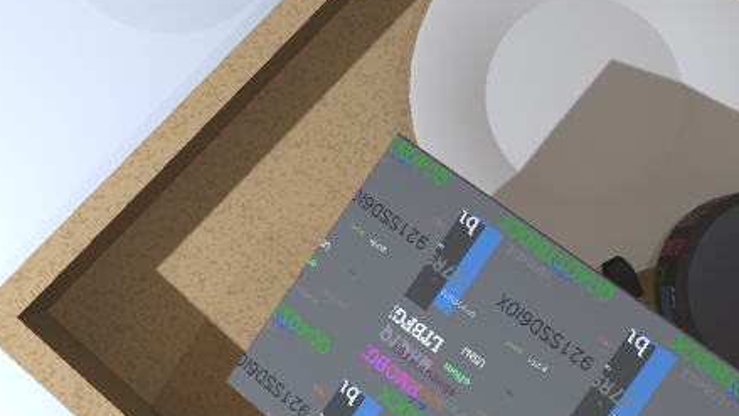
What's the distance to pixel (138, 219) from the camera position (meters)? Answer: 0.562
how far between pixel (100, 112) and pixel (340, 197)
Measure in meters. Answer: 0.110
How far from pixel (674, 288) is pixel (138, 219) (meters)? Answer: 0.231
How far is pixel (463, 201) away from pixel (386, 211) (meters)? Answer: 0.029
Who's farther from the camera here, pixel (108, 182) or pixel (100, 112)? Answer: pixel (100, 112)
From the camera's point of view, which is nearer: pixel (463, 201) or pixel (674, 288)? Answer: pixel (463, 201)
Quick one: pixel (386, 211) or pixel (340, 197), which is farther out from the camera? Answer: pixel (340, 197)
